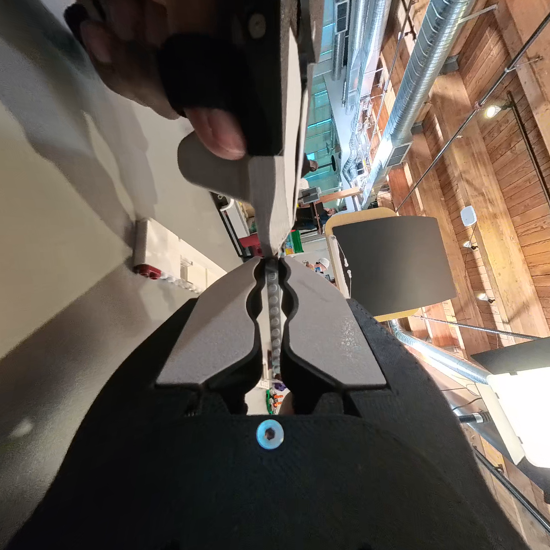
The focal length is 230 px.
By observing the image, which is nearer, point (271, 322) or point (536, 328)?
point (271, 322)

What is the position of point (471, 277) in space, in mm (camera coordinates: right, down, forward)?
(3414, 37, 4012)

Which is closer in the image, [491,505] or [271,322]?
[491,505]

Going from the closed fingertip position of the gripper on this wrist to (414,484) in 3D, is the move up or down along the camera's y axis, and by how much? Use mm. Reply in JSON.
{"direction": "down", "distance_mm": 47}

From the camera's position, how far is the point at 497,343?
3604mm

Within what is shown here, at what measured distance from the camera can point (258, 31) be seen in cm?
7.3

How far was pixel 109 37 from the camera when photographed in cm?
10.8

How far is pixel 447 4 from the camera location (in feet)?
7.04

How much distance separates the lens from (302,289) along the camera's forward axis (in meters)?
0.10

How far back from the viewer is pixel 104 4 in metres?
0.11

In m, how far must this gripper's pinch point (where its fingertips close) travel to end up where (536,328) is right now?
4.18

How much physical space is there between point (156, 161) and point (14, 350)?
0.15m

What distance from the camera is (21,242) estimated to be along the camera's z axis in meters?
0.09

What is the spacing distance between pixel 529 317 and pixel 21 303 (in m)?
4.25

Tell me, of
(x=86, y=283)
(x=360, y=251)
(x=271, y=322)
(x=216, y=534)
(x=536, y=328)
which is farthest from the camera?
(x=536, y=328)

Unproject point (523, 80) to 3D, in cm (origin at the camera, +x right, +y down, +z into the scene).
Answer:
(227.8, -178.5, 211.6)

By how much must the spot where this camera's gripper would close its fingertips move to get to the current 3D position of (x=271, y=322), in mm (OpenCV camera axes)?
(-1, 38, -4)

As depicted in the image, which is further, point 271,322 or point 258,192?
point 271,322

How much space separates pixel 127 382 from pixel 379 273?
718 mm

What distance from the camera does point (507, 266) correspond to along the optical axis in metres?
2.93

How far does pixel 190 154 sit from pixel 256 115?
4.3 cm

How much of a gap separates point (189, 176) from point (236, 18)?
61 mm

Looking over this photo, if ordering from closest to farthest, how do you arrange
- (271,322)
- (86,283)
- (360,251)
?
(86,283), (271,322), (360,251)

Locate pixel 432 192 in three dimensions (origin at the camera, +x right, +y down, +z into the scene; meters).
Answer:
(2.969, -1.564, 4.352)

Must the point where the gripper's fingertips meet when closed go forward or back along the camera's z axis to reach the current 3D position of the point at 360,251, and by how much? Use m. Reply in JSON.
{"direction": "forward", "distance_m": 0.551}

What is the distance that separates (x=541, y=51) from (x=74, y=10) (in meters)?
3.58

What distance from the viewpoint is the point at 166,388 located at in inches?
2.49
